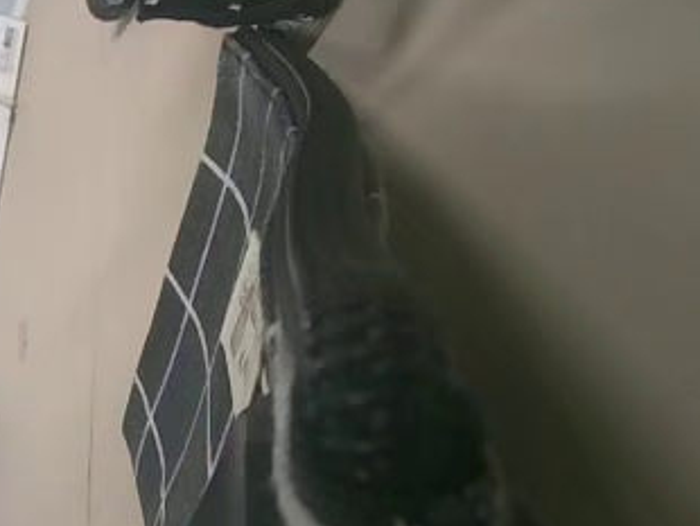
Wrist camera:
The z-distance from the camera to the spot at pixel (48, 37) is 0.628 m.
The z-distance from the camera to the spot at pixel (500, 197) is 0.136 m.
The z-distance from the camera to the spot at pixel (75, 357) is 0.377 m.
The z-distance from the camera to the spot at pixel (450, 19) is 0.165 m.
